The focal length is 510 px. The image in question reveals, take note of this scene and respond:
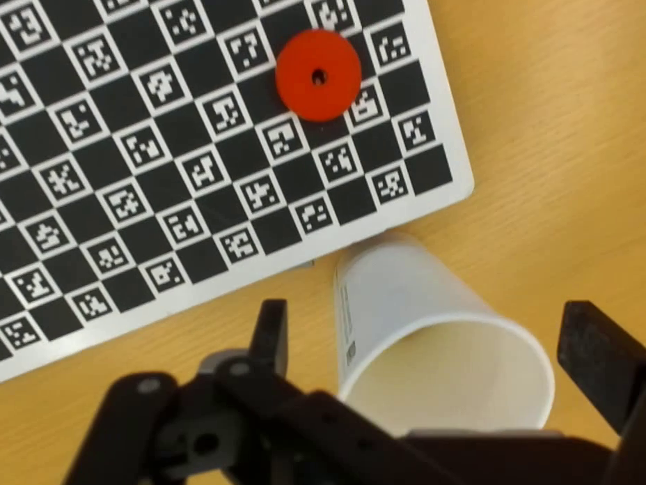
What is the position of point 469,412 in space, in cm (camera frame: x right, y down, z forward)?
(6.4, 7.5, 22.2)

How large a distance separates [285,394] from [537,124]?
8.49 inches

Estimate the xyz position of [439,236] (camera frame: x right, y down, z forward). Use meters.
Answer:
(0.065, -0.003, 0.284)

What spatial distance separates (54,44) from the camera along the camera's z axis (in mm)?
213

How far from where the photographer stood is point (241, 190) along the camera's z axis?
241 mm

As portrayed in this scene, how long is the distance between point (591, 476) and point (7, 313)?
0.260m

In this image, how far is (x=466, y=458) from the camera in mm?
90

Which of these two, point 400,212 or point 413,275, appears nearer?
point 413,275

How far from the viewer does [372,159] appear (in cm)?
24.2

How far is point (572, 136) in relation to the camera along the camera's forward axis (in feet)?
0.872

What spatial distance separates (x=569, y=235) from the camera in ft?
0.959

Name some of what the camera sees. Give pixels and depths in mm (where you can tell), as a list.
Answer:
- orange rings [299, 85]
- white cup [404, 294]: 199 mm

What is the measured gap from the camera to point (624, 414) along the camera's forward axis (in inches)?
4.99

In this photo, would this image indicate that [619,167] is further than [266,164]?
Yes

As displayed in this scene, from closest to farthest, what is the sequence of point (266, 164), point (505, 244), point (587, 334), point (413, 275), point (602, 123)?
point (587, 334), point (413, 275), point (266, 164), point (602, 123), point (505, 244)

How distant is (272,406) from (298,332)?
20.5 centimetres

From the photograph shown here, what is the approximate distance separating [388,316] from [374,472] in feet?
0.364

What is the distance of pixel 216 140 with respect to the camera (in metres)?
0.232
